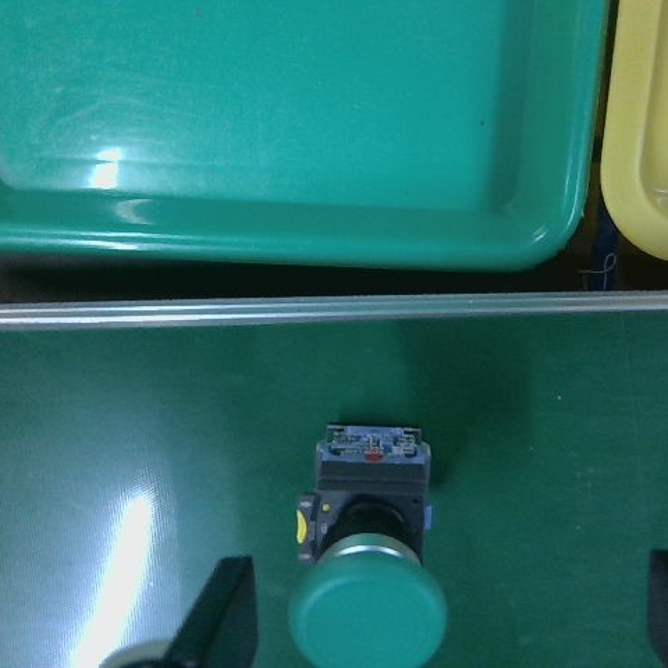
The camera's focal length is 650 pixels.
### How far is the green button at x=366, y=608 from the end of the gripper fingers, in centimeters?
2.5 cm

